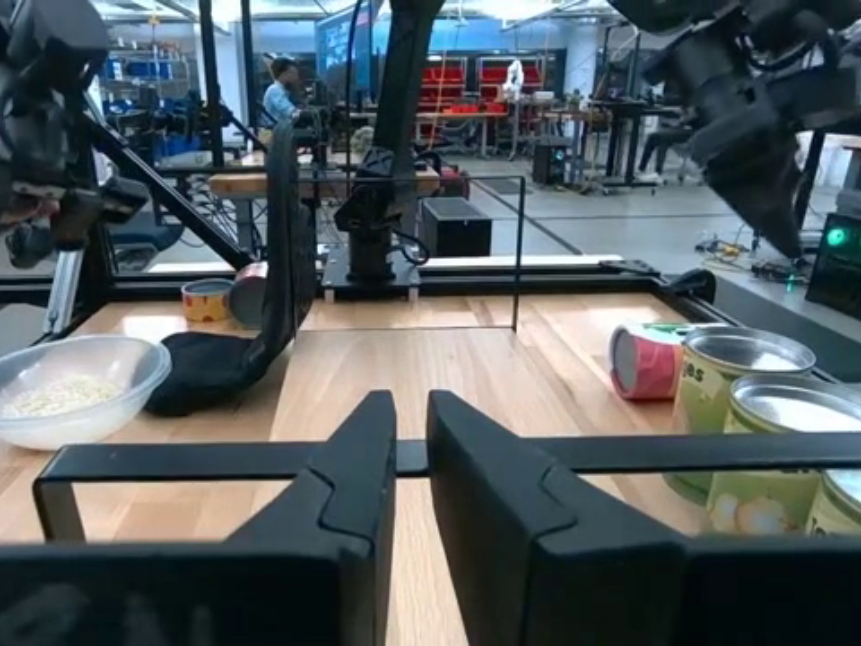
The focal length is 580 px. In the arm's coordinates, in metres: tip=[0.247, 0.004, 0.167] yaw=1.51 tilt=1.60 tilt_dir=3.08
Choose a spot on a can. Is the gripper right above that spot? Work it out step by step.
Can: pixel (761, 501)
Spot straight below the gripper: below the picture
Offset right in the picture ≈ 0.184 m
Offset up in the picture ≈ 0.144 m
Picture right, in the arm's axes = (cos(yaw), sin(yaw)) = (cos(1.51), sin(1.51)) = (0.061, 0.998)
Picture up, in the arm's axes = (-sin(yaw), cos(yaw)) = (-0.998, 0.061)
Move = offset right · picture right + offset up · picture up = 0.184 · (0.061, 0.998) + 0.144 · (-0.998, 0.061) = (-0.132, 0.192) m
New position = tip + move = (0.247, 0.004) + (-0.132, 0.192) = (0.115, 0.196) m
Length of the move = √((-0.132)² + 0.192²) = 0.233 m
Lined up (within 0.02 m)? 0.233 ≥ 0.02, so no
